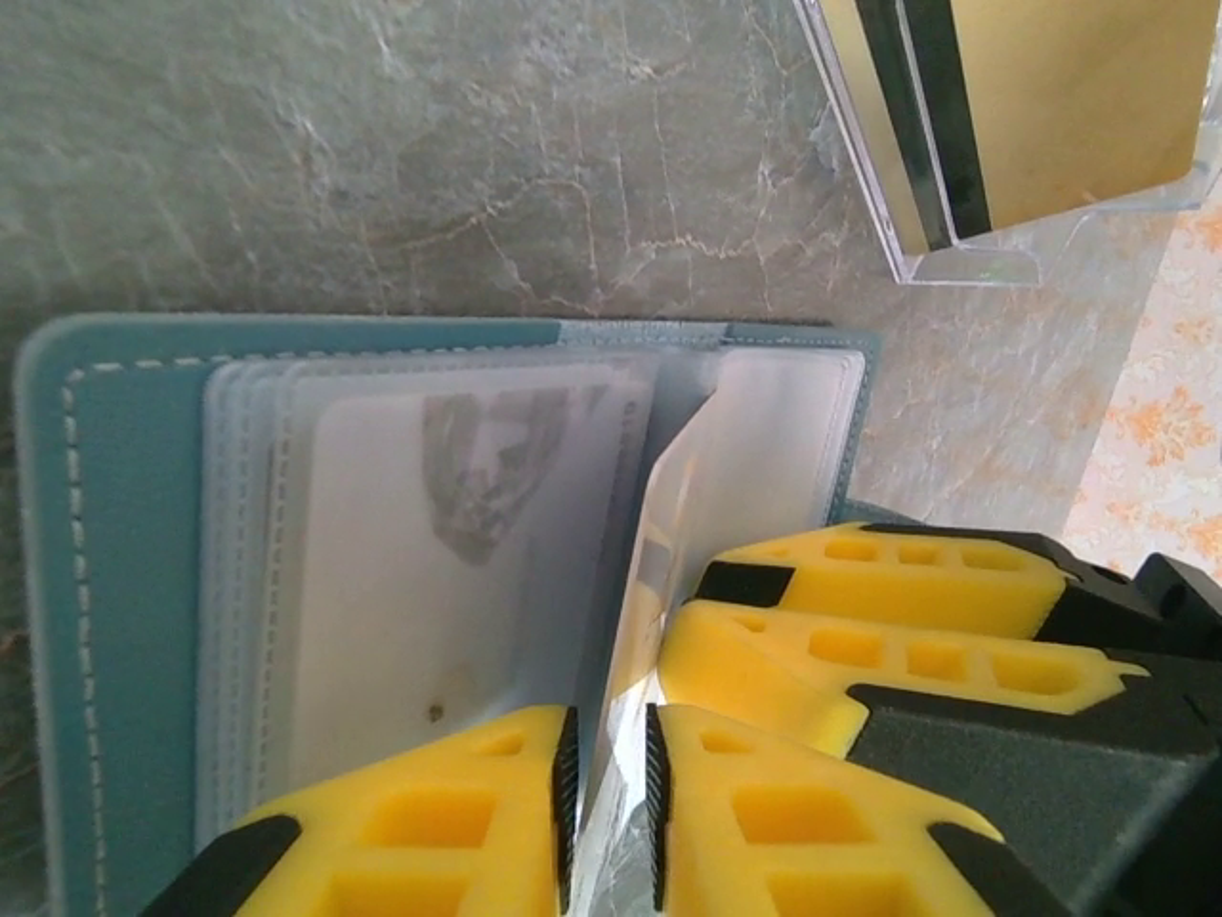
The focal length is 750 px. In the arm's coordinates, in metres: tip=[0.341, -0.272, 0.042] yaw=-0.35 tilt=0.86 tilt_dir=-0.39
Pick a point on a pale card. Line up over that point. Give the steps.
Pale card: at (461, 554)
Where the gripper would land: (485, 653)
Gap right in the picture ≈ -0.002 m
Gap up in the picture ≈ 0.017 m
Picture right, in the arm's axes = (cos(yaw), sin(yaw)) = (cos(-0.35), sin(-0.35)) = (0.939, -0.343)
Picture up, in the arm's axes = (-sin(yaw), cos(yaw)) = (0.343, 0.939)
Move = gap right × picture right + gap up × picture up = -0.002 × (0.939, -0.343) + 0.017 × (0.343, 0.939) = (0.004, 0.017) m
New position = tip + move = (0.341, -0.272) + (0.004, 0.017) = (0.345, -0.255) m
Distance to move = √(0.004² + 0.017²) = 0.017 m
Lined up to begin with (within 0.02 m)? 0.017 < 0.02, so yes
